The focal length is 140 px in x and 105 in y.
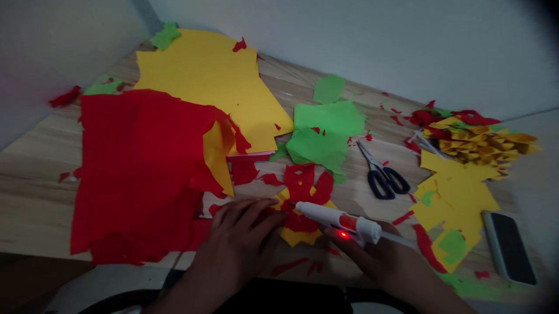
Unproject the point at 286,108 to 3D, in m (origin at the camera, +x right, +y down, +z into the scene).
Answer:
(0.017, -0.143, 0.312)

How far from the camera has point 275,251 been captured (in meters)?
0.19

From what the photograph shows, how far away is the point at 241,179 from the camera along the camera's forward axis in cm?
23.5

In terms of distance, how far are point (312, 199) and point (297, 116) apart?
0.22 metres

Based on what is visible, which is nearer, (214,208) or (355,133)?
(214,208)

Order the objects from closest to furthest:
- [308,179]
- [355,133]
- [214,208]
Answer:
1. [214,208]
2. [308,179]
3. [355,133]

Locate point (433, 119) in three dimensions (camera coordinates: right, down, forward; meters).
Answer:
(0.432, -0.132, 0.381)

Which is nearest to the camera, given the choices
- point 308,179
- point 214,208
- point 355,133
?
point 214,208

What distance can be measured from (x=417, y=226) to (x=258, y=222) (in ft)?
1.05

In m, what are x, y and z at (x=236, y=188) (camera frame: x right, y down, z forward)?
(-0.073, 0.073, 0.229)

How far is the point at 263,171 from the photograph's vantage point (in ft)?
0.81

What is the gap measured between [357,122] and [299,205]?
27.4cm

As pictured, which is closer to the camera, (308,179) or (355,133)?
(308,179)

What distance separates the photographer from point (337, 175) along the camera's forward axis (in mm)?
264

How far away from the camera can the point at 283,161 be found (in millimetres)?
264

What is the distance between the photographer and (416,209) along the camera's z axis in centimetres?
28.4

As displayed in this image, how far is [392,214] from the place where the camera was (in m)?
0.27

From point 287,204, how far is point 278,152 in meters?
0.12

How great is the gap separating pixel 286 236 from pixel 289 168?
14.0 cm

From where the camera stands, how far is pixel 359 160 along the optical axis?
0.30 m

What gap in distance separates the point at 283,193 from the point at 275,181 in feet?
0.10

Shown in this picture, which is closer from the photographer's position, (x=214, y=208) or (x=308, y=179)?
(x=214, y=208)

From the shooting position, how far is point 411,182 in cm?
30.8
